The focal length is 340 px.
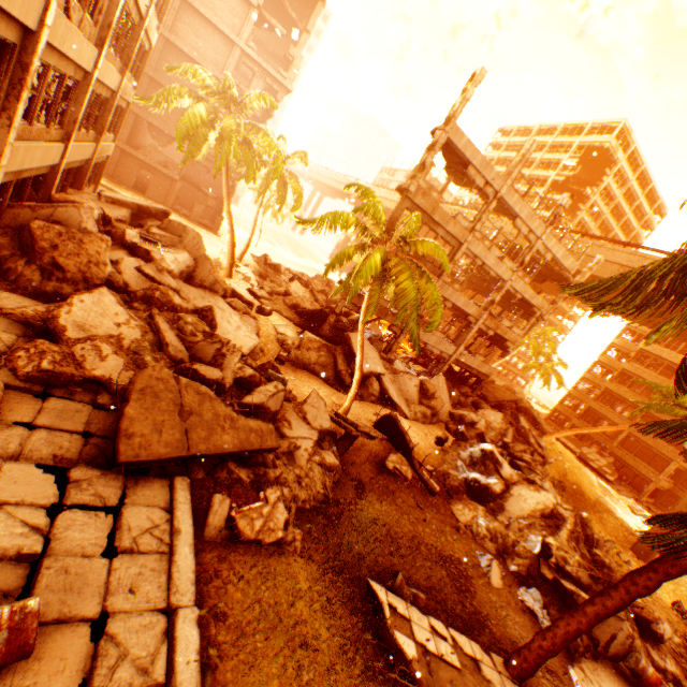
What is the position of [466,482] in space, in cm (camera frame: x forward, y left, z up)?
(1488, -533, -602)

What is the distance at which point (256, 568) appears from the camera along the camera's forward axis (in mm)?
6352

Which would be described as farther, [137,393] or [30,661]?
[137,393]

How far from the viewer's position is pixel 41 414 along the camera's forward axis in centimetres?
647

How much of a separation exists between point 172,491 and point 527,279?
24061mm

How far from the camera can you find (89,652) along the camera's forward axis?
4086mm

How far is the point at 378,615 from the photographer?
7504 mm

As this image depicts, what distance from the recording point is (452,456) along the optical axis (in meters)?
16.5

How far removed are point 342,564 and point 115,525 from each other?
5177mm

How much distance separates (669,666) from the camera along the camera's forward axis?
35.8 ft

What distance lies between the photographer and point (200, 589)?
217 inches

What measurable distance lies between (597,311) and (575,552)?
32.0 ft

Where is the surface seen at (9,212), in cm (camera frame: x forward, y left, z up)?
(930, 906, 356)

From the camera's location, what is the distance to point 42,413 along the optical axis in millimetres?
6500

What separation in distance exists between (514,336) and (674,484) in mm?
32927

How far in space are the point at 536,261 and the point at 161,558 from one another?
1149 inches

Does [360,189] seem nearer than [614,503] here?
Yes

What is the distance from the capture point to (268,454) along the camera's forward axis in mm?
9492

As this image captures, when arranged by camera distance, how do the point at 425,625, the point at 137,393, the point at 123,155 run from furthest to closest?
the point at 123,155, the point at 425,625, the point at 137,393

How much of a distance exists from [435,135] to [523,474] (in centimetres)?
1716

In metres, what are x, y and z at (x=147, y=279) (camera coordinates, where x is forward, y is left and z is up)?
(11.70, 6.67, 2.17)

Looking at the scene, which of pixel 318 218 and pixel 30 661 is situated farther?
pixel 318 218

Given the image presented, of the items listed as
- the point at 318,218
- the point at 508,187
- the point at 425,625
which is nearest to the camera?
the point at 425,625
